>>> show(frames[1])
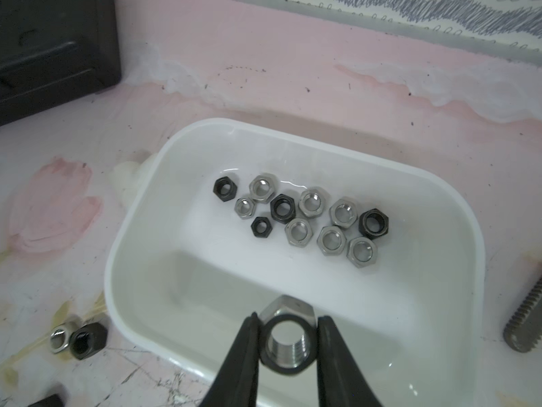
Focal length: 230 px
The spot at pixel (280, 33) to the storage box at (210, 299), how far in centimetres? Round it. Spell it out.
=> thirty-one centimetres
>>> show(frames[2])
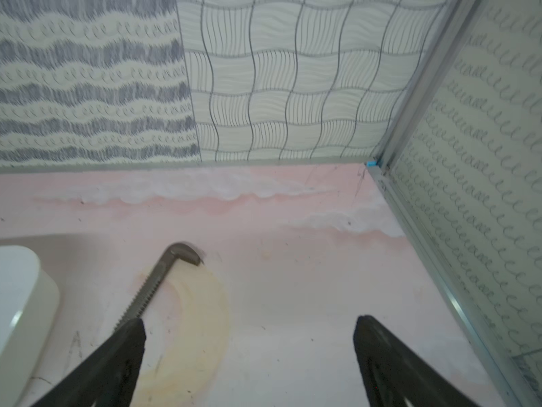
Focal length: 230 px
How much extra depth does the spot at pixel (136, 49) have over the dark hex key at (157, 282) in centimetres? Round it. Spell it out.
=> five centimetres
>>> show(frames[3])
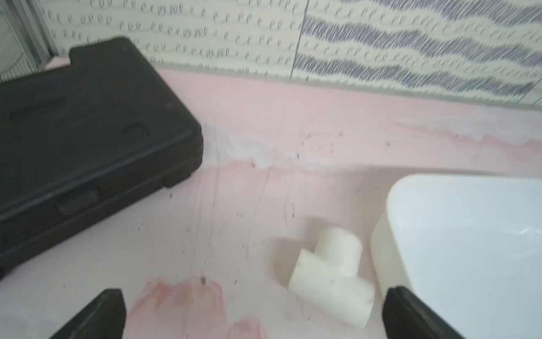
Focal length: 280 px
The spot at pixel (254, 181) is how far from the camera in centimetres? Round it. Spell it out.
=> thirty-one centimetres
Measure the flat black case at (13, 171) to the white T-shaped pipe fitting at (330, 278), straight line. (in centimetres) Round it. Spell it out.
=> twenty-seven centimetres
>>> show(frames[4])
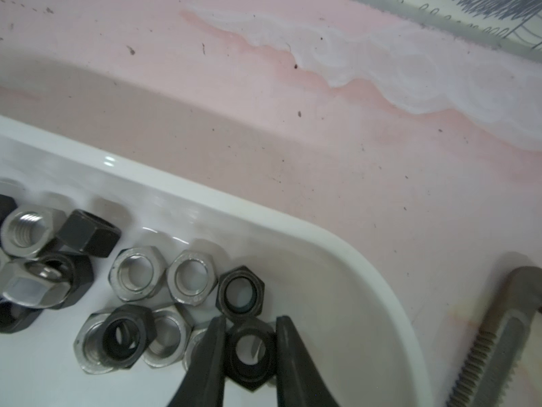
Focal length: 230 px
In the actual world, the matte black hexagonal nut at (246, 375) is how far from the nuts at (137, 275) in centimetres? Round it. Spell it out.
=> seven centimetres
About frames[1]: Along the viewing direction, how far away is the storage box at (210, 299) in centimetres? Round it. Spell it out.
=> twenty-two centimetres
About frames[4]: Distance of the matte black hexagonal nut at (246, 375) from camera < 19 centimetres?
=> yes
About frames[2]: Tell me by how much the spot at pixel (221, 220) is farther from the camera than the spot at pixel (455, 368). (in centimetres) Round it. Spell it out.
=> ten centimetres
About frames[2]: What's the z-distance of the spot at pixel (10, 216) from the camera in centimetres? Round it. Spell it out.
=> thirty-three centimetres
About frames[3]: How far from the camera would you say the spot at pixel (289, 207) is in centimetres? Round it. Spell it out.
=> thirty centimetres
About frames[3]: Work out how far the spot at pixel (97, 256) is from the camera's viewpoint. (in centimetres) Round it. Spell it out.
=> twenty-four centimetres
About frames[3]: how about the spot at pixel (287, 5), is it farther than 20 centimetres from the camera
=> yes
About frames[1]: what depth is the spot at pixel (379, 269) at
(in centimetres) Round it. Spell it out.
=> twenty centimetres
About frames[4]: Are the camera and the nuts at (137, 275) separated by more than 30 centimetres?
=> no
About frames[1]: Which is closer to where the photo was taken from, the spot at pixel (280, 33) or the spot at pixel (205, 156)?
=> the spot at pixel (205, 156)
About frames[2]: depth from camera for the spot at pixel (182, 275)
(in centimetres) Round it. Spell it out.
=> thirty centimetres
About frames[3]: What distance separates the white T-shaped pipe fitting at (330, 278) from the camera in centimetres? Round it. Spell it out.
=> twenty-three centimetres
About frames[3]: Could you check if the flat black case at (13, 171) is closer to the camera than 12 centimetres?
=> no
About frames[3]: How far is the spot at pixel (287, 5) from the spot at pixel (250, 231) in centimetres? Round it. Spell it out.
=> thirty centimetres
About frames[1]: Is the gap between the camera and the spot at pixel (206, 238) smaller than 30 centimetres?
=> yes
